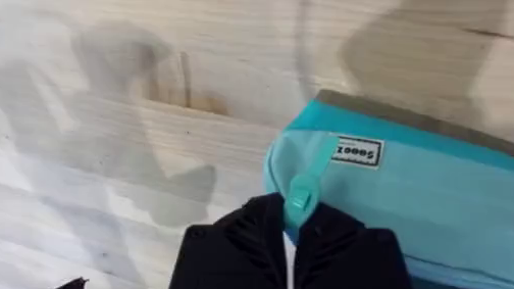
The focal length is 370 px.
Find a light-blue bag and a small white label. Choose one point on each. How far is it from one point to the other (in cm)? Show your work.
Light-blue bag: pixel (497, 215), depth ≈ 20.5 cm
Small white label: pixel (358, 151), depth ≈ 21.3 cm
Gap across the image ≈ 8.3 cm
Depth gap = 21.3 - 20.5 = 0.8 cm
Total distance = √(gap across the image² + depth gap²) = √(8.3² + 0.8²) = 8.3 cm
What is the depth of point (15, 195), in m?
0.432
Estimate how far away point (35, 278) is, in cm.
49.6
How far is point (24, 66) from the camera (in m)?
0.346
